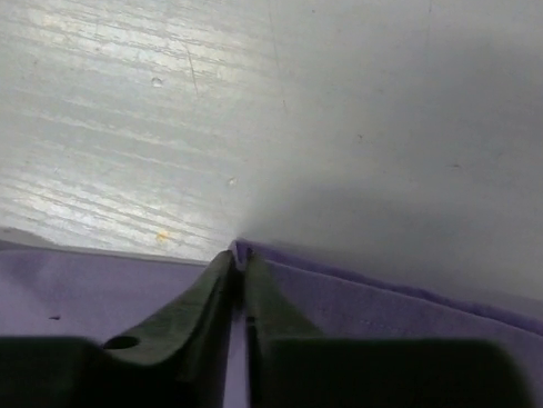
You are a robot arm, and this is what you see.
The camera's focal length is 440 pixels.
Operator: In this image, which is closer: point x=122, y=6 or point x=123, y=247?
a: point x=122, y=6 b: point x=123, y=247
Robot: a
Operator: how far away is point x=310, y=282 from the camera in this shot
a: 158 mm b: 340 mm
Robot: a
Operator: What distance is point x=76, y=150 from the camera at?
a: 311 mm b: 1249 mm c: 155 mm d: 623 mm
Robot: c
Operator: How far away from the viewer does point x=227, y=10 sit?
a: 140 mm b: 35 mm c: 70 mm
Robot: a
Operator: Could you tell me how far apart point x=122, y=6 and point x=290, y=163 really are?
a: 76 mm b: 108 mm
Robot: a
